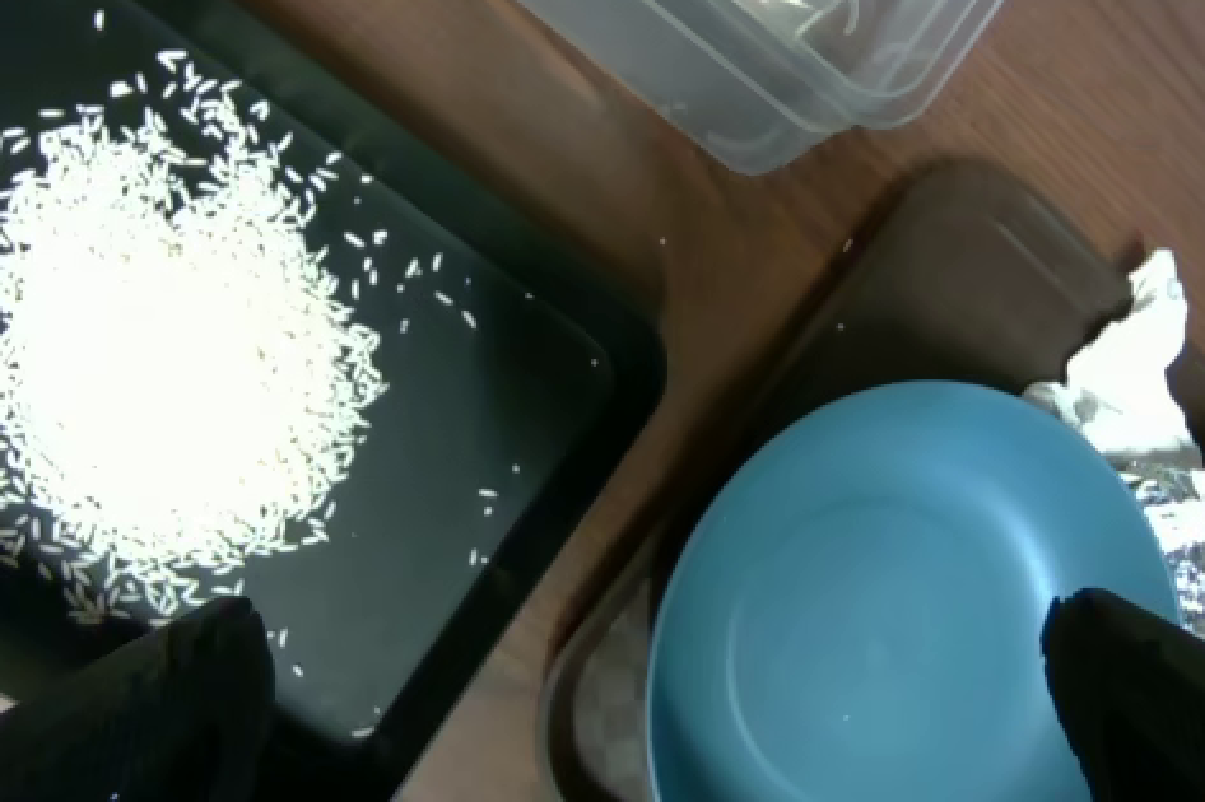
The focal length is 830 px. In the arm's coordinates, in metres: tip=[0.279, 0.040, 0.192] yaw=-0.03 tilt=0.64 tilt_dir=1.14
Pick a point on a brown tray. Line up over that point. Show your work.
Brown tray: pixel (979, 294)
Where the gripper would land: (485, 511)
Gap right in the image ~ 0.201 m
Gap up in the image ~ 0.089 m
Image right, in the arm's axes = (cos(yaw), sin(yaw)) = (cos(-0.03), sin(-0.03)) = (1.000, -0.030)
Image up, in the arm's axes = (-sin(yaw), cos(yaw)) = (0.030, 1.000)
Move = gap right * image right + gap up * image up = 0.201 * (1.000, -0.030) + 0.089 * (0.030, 1.000) = (0.204, 0.083) m
Goal = tip + move = (0.279, 0.040) + (0.204, 0.083) = (0.483, 0.123) m
Length of the move = sqrt(0.204**2 + 0.083**2) = 0.220 m
Already lined up (within 0.02 m)? 0.220 >= 0.02, so no
